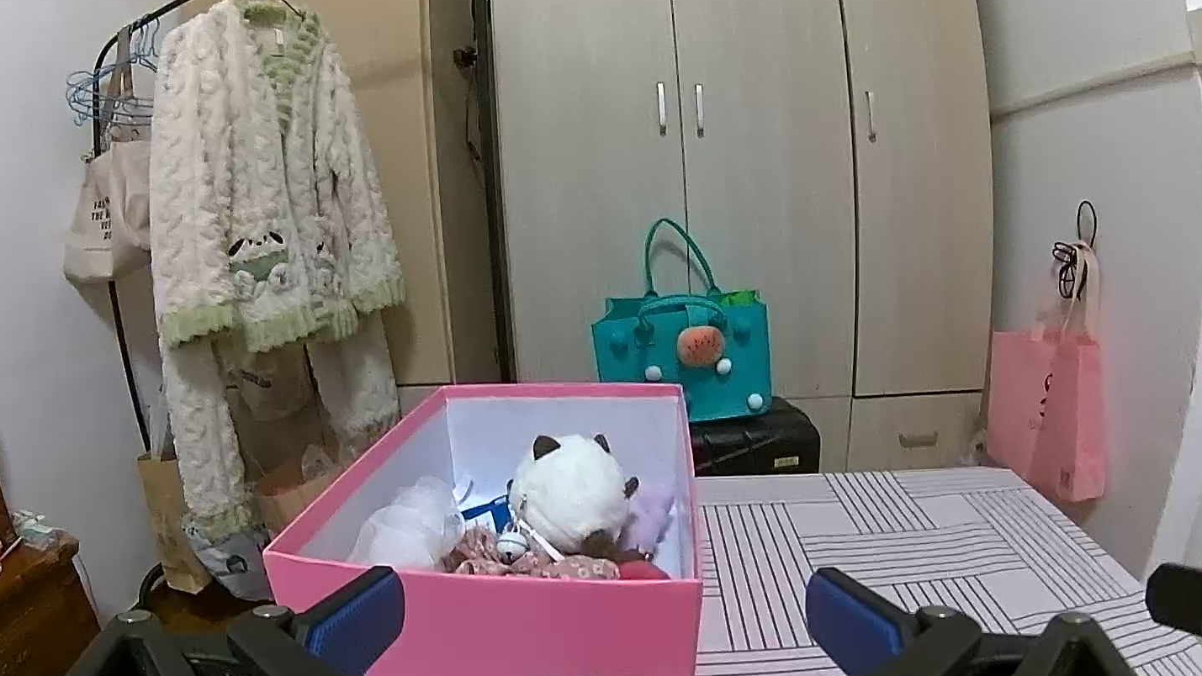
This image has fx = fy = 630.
Prompt: Could you tell me the width of the white panda plush (mm)? Leave out the unit.
Response: 78

Prompt: Along the viewing direction, how far away is the white panda plush (mm)? Leave out the unit.
Response: 383

Prompt: what depth is the pink bag at
[mm] Leave out the unit.
Response: 900

